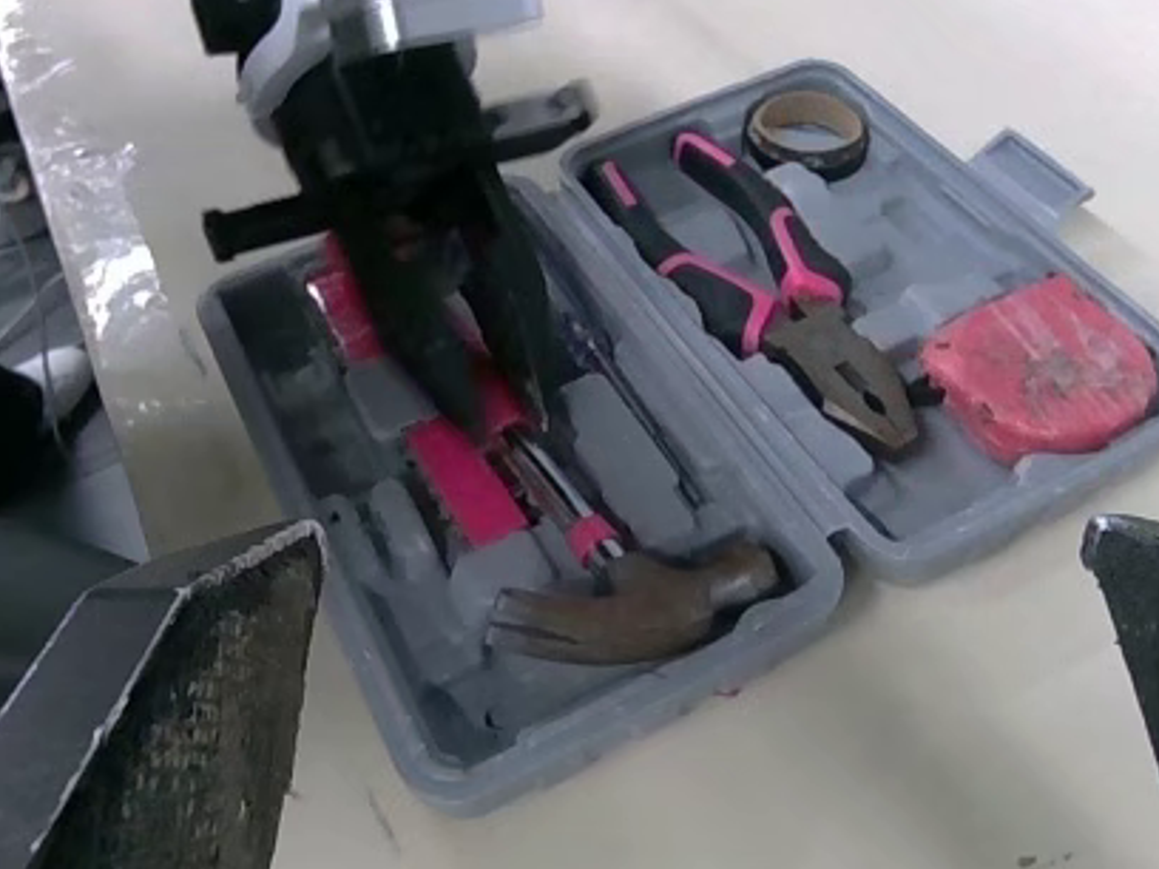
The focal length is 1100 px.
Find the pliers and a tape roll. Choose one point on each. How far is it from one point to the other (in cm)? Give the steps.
Pliers: at (799, 325), depth ≈ 32.5 cm
Tape roll: at (816, 112), depth ≈ 38.8 cm
Difference in the image plane ≈ 8.7 cm
Depth difference = 38.8 - 32.5 = 6.3 cm
Total distance = √(difference in the image plane² + depth difference²) = √(8.7² + 6.3²) = 10.7 cm
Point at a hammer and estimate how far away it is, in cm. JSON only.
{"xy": [660, 609], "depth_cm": 26.7}
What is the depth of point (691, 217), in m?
0.36
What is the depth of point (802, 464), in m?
0.29
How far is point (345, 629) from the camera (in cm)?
28.1
